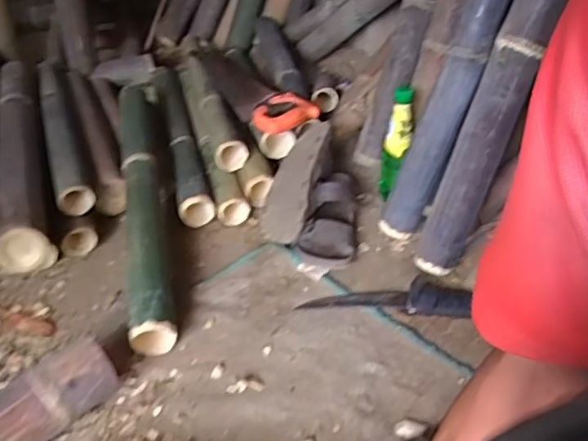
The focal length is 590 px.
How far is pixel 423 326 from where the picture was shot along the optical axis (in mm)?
837

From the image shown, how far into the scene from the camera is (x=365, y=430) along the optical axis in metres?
0.709

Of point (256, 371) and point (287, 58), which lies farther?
point (287, 58)

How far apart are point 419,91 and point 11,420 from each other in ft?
2.581

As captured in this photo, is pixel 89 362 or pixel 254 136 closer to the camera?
pixel 89 362

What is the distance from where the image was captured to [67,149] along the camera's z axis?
1.078 meters

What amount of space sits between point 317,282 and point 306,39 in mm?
869

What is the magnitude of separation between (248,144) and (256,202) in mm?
112

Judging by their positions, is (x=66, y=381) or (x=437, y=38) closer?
(x=66, y=381)

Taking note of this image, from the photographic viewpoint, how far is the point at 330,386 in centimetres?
76.3

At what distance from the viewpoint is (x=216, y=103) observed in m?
1.182

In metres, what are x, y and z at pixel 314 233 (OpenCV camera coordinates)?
(0.034, 0.020, 0.946)

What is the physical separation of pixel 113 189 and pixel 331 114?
0.450 metres

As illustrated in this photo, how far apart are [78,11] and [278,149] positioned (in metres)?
0.674

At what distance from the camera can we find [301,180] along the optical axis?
97.9cm

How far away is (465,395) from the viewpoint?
1.354 ft

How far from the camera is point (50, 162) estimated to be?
107.0cm

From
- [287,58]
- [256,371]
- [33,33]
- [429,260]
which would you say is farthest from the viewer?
[33,33]

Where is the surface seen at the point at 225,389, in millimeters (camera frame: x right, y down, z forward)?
(-88, 220, 759)

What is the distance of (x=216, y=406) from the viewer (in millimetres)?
739

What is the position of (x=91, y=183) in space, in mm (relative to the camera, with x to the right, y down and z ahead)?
(-356, -65, 1029)

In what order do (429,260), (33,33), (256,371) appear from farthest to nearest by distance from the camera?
(33,33) → (429,260) → (256,371)

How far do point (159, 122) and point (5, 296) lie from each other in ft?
1.581
